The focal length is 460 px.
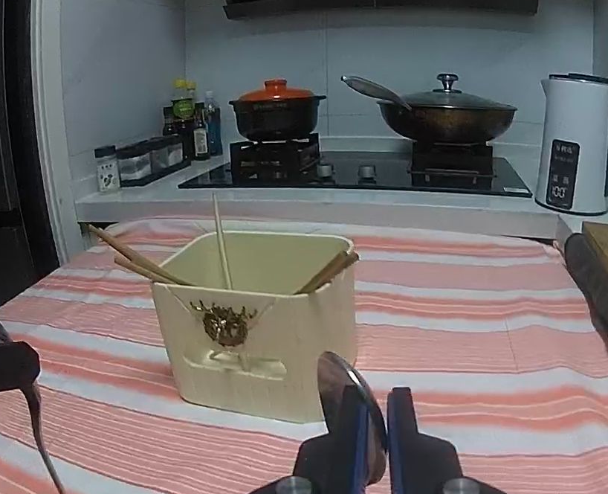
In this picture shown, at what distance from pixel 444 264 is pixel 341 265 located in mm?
358

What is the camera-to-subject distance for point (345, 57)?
126.8 centimetres

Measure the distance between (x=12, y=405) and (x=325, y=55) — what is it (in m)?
1.206

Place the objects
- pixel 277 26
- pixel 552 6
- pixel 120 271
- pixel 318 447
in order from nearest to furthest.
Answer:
pixel 318 447
pixel 120 271
pixel 552 6
pixel 277 26

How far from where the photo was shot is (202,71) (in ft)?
4.598

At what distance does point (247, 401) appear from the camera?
0.379 m

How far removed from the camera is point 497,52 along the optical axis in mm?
1131

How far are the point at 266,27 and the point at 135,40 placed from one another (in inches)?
15.90

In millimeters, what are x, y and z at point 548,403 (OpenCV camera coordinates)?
(214, 138, 345)

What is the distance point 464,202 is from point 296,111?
0.482 metres

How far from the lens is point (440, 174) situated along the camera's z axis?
96.2 cm

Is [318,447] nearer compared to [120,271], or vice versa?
[318,447]

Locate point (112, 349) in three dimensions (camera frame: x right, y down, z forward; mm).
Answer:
(-229, 115, 498)

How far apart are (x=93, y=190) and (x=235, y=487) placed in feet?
3.073

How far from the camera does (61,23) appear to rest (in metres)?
0.855

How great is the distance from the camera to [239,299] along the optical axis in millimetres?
341

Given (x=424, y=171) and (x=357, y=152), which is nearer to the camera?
(x=424, y=171)

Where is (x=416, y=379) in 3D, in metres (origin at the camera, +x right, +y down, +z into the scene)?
(0.105, 0.125, 0.411)

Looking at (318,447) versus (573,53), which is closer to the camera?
(318,447)

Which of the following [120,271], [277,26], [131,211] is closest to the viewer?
[120,271]

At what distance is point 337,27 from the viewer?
4.083 ft

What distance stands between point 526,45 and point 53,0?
1.226 m

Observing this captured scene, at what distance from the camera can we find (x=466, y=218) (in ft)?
2.442
